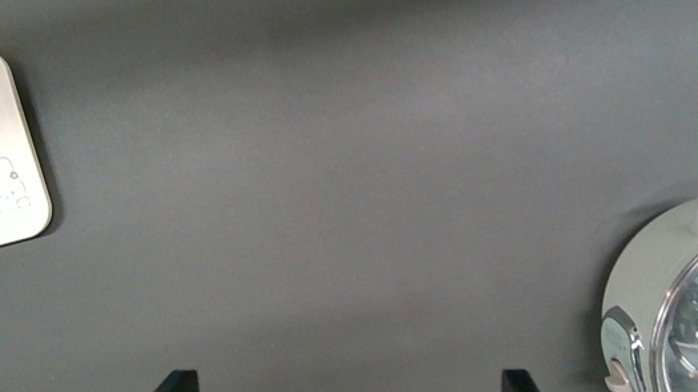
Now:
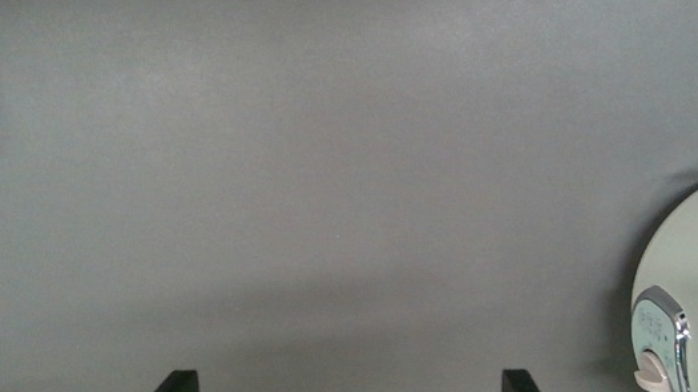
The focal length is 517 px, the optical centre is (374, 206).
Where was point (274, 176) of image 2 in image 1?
[298, 230]
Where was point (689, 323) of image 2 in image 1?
[640, 335]
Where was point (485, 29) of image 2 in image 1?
[464, 103]
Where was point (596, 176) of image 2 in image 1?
[564, 216]
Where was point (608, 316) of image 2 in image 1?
[585, 333]
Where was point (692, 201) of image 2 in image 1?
[643, 233]
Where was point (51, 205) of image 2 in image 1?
[112, 264]
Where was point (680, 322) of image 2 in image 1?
[633, 334]
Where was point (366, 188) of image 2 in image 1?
[375, 236]
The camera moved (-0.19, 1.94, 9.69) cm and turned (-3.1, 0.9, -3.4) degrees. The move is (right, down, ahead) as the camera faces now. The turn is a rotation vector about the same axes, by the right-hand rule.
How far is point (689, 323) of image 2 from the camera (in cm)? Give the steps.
Match in image 1: (640, 335)
Lens distortion: small
Corrected for the turn = (640, 335) rotated by (3.1, -0.9, 3.4) degrees = (619, 320)
Parallax in x = 619 - 689 = -70 px
Pixels from centre = 619 - 374 = 245 px
Depth = (focal length * move right - pixels from centre * move ahead) / parallax = (517 * (-0.19) - 245 * 9.69) / (-70) = (-98.23 - 2374.05) / (-70) = -2472.28 / (-70) = 35.3 cm
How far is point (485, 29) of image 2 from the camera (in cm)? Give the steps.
Match in image 1: (464, 103)
Lens distortion: small
Corrected for the turn = (464, 103) rotated by (3.1, -0.9, 3.4) degrees = (464, 79)
Parallax in y = 79 - 29 = 50 px
Pixels from centre = 79 - 206 = -127 px
Depth = (focal length * move down - pixels from centre * move ahead) / parallax = (517 * 1.94 - (-127) * 9.69) / 50 = (1002.98 - (-1230.63)) / 50 = 2233.61 / 50 = 44.7 cm
